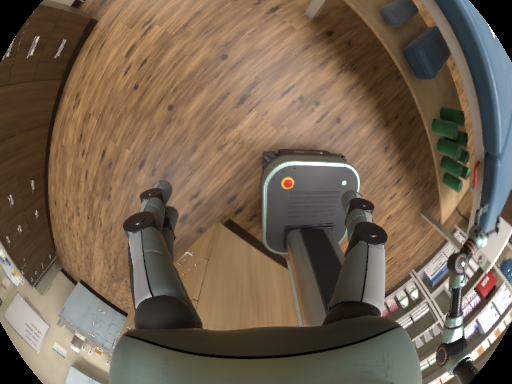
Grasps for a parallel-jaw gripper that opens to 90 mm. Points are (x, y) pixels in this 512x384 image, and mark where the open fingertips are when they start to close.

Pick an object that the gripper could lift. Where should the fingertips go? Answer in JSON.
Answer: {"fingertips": [[287, 193], [288, 173]]}

